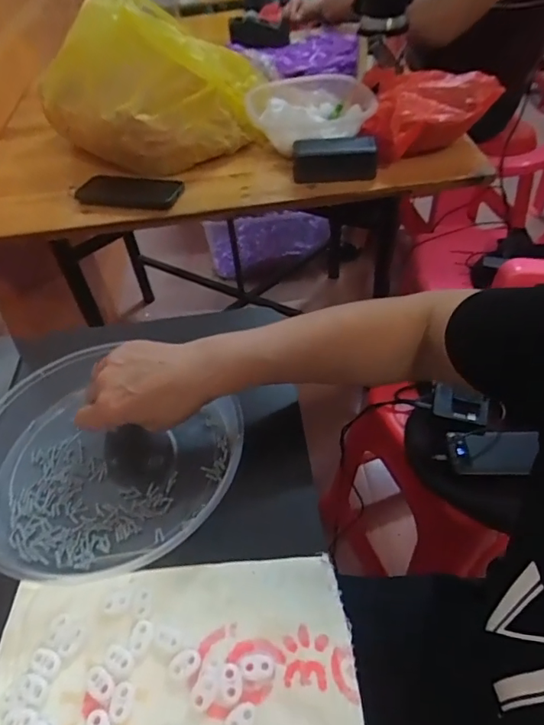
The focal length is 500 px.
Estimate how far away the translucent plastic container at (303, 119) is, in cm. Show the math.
Endpoints: (255, 126), (370, 90)
True size ≈ 20.9 cm
Size in the image = √((370 − 255)² + (126 − 90)²) = 121 px
Distance = focal length × true size ÷ size in the image = 500 × 20.9 ÷ 121 = 86.4 cm
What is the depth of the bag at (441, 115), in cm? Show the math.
Endpoints: (368, 87), (503, 87)
True size ≈ 22.0 cm
Size in the image = 503 − 368 = 135 px
Distance = focal length × true size ÷ size in the image = 500 × 22.0 ÷ 135 = 81.5 cm
